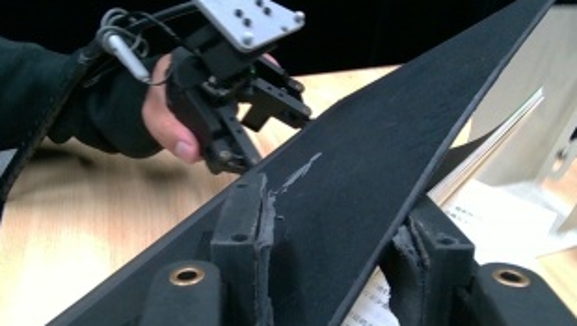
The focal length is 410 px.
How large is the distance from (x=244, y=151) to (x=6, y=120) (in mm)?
207

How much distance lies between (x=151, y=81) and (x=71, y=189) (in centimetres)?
15.9

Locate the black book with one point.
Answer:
(362, 181)

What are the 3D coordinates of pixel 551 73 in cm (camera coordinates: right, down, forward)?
(22.0, -7.4, 33.8)

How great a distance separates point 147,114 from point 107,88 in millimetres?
49

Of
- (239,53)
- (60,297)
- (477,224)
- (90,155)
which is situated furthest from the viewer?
(90,155)

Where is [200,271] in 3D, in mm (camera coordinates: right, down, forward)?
(-16, 19, 71)

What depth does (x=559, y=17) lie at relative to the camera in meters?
0.325

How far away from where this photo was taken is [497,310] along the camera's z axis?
0.198 ft

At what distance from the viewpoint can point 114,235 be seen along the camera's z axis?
0.325m

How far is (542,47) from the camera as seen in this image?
1.080 ft

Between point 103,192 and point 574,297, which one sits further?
point 103,192

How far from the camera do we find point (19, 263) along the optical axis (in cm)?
29.8

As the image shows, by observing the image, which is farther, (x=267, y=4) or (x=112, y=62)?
(x=112, y=62)

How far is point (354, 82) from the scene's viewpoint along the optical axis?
22.36 inches

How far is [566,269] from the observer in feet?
1.054

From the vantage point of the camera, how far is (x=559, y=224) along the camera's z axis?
14.30 inches

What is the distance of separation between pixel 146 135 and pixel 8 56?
12.1 cm
